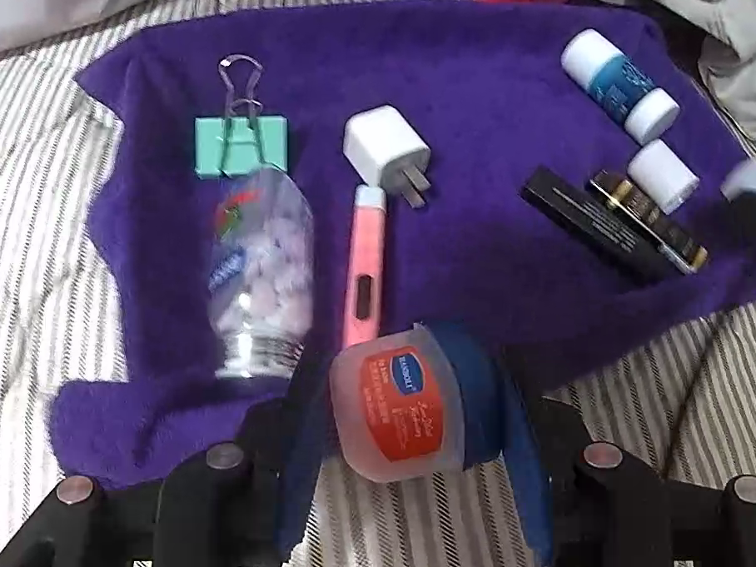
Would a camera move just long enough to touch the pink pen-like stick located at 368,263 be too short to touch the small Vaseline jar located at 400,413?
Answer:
No.
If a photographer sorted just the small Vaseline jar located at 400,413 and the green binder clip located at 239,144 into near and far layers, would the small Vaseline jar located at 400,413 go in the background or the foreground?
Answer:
The foreground.
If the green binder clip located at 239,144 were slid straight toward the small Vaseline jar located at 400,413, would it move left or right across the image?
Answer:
Right.
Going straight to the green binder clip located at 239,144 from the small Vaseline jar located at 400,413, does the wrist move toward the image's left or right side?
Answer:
Left.
